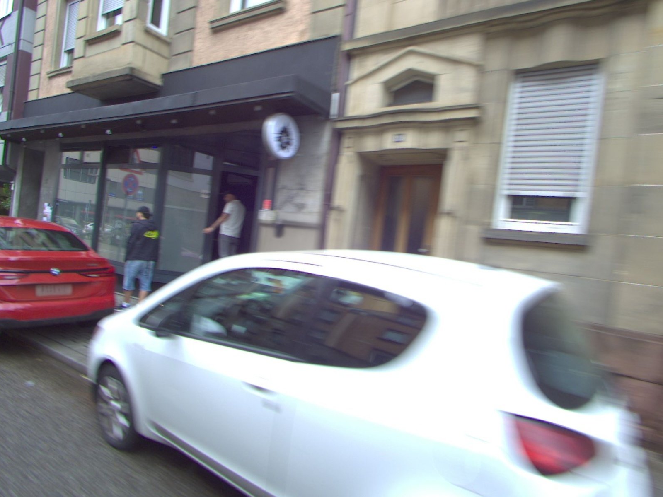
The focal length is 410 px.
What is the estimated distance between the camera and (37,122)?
30.2 ft

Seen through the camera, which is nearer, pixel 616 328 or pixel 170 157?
pixel 616 328

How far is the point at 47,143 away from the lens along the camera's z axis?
35.6ft

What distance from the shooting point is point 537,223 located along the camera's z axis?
4.48 m

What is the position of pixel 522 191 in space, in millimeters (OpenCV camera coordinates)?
(2177, -622, 4580)

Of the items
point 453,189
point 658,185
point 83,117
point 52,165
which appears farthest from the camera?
point 52,165

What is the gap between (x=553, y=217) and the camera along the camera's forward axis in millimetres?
4556

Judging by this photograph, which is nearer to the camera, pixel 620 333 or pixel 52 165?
pixel 620 333

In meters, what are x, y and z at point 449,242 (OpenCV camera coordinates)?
(1.34, -0.06, 4.59)

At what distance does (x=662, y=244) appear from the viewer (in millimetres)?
3603

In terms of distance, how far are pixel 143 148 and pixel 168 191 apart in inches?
96.0

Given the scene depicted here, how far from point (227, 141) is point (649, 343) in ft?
23.6

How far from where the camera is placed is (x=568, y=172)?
14.0 feet

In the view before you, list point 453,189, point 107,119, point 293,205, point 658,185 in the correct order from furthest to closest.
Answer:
point 107,119, point 293,205, point 453,189, point 658,185

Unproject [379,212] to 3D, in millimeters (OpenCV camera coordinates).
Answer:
(731, -523, 6191)

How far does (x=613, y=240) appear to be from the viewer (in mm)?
3875

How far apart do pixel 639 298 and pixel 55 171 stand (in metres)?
12.0

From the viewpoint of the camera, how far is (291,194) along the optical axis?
6059mm

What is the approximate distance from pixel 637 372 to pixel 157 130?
27.2 feet

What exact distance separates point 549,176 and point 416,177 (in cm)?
191

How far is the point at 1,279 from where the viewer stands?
445cm

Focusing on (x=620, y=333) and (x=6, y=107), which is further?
(x=6, y=107)

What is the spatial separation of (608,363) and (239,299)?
343 centimetres
